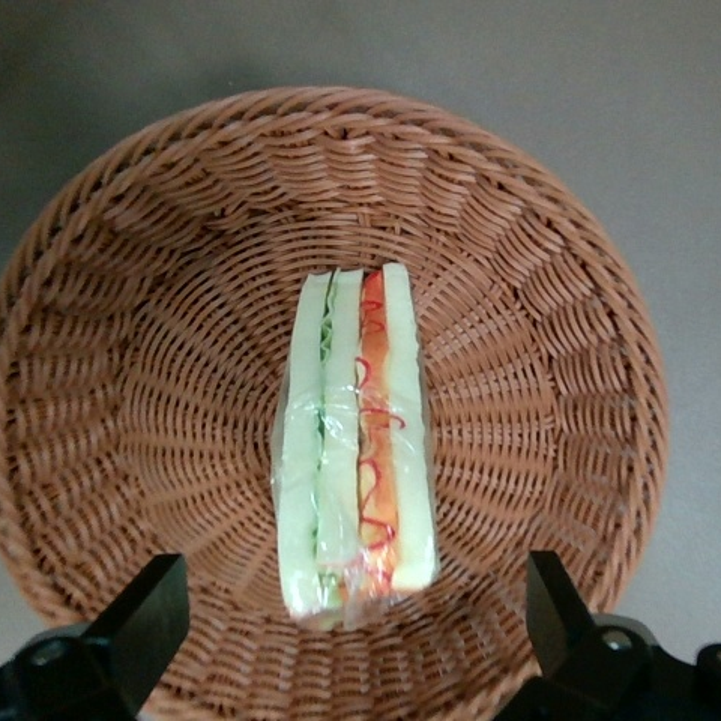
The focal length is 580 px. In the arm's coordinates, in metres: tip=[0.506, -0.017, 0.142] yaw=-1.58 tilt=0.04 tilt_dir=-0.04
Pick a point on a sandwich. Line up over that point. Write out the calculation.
Sandwich: at (353, 443)
Spot straight below the gripper: (393, 522)
Error right in the image ~ -0.014 m
Error up in the image ~ 0.022 m
Image right, in the arm's axes = (cos(yaw), sin(yaw)) = (cos(-1.58), sin(-1.58)) = (-0.009, -1.000)
Image up, in the arm's axes = (-sin(yaw), cos(yaw)) = (1.000, -0.009)
Move = error right * image right + error up * image up = -0.014 * (-0.009, -1.000) + 0.022 * (1.000, -0.009) = (0.022, 0.014) m
New position = tip + move = (0.506, -0.017) + (0.022, 0.014) = (0.528, -0.003) m
Distance to move = sqrt(0.022**2 + 0.014**2) = 0.026 m
Lined up to begin with (within 0.02 m)? 0.026 >= 0.02, so no
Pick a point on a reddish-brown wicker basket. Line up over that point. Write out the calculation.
Reddish-brown wicker basket: at (549, 301)
Spot straight below the gripper: (393, 522)
Error right in the image ~ 0.067 m
Error up in the image ~ 0.069 m
Image right, in the arm's axes = (cos(yaw), sin(yaw)) = (cos(-1.58), sin(-1.58)) = (-0.009, -1.000)
Image up, in the arm's axes = (-sin(yaw), cos(yaw)) = (1.000, -0.009)
Move = error right * image right + error up * image up = 0.067 * (-0.009, -1.000) + 0.069 * (1.000, -0.009) = (0.068, -0.068) m
New position = tip + move = (0.506, -0.017) + (0.068, -0.068) = (0.574, -0.085) m
Distance to move = sqrt(0.068**2 + (-0.068)**2) = 0.096 m
Lined up to begin with (within 0.02 m)? 0.096 >= 0.02, so no
